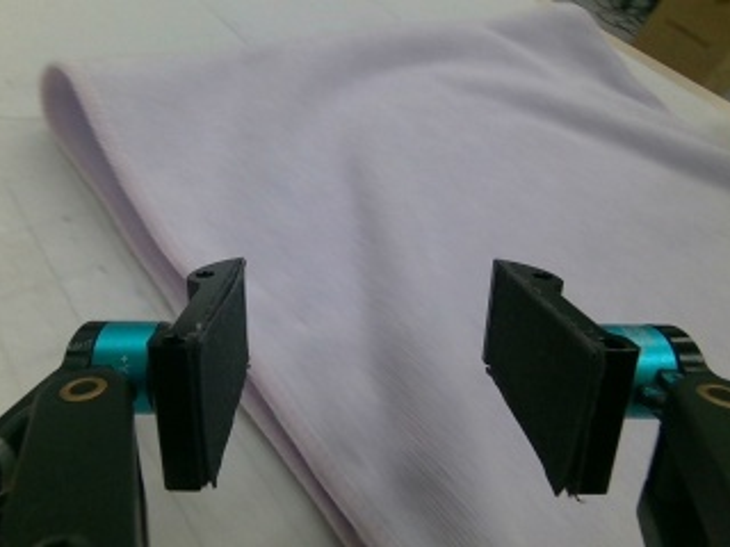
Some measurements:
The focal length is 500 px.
Operator: does the spot at column 169, row 137 sit further than 10 centimetres away from the lens
Robot: Yes.
Operator: In three-dimensional space, how far apart are the spot at column 199, row 90 and the spot at column 268, row 372?
Robot: 12.8 centimetres.
Operator: What depth would a depth sensor at the camera report for the spot at column 594, row 422?
Robot: 7.3 centimetres.
Operator: i need the depth for the spot at column 268, row 372
Robot: 14.4 centimetres.
